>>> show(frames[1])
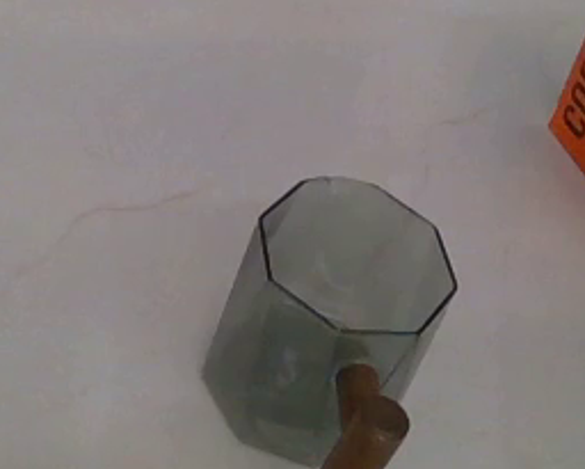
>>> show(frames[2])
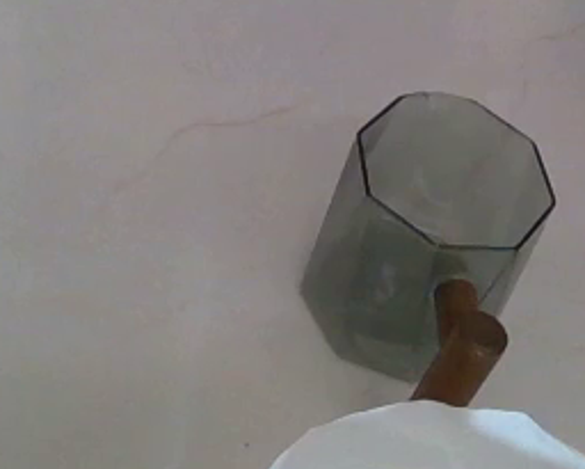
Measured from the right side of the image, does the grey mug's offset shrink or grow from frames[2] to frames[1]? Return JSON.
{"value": "grow"}
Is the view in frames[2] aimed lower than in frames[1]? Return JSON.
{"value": "yes"}
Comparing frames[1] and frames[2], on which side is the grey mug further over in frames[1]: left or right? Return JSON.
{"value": "left"}
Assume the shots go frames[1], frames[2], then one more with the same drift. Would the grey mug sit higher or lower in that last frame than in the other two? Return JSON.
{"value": "higher"}
